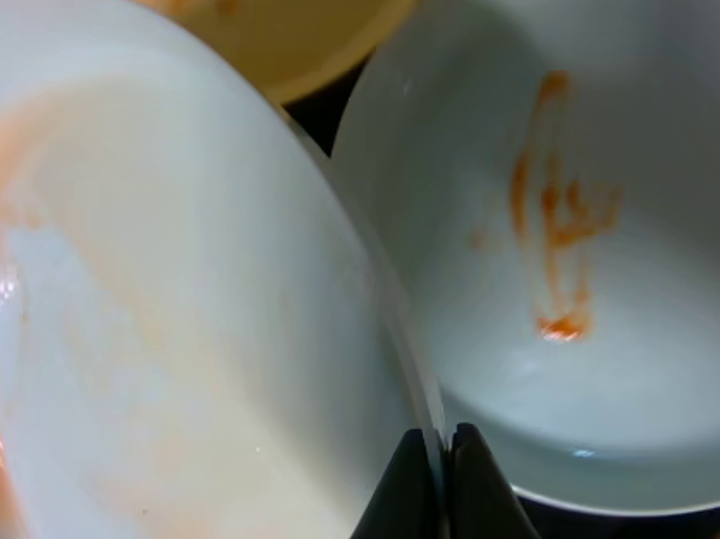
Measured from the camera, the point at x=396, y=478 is 7.5 cm away.
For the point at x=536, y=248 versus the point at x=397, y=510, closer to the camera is the point at x=397, y=510.
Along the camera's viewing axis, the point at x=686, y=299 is 17.5 cm out.
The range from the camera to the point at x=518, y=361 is 18.7 cm.
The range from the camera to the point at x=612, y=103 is 17.7 cm.
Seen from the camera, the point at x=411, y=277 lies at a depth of 19.4 cm.
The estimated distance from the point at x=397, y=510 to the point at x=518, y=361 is 13.1 cm.
